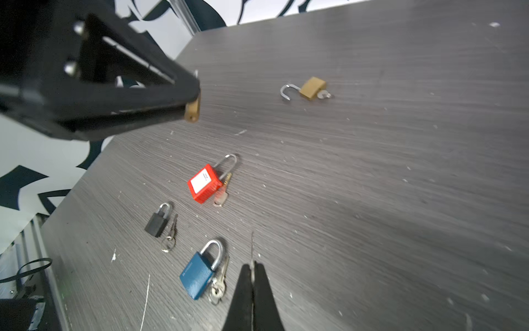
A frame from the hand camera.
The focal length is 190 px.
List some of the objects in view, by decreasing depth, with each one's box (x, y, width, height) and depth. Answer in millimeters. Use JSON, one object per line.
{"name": "brass padlock", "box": [280, 77, 51, 23], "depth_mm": 297}
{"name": "black padlock", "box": [145, 202, 26, 35], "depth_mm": 294}
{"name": "silver key", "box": [317, 90, 15, 9], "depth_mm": 290}
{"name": "silver key", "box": [214, 173, 18, 34], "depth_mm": 280}
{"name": "red padlock", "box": [188, 154, 49, 50], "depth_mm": 280}
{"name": "blue padlock", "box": [180, 240, 44, 60], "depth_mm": 223}
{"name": "silver key", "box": [209, 255, 21, 50], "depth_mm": 218}
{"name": "brass padlock", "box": [184, 92, 17, 31], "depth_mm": 135}

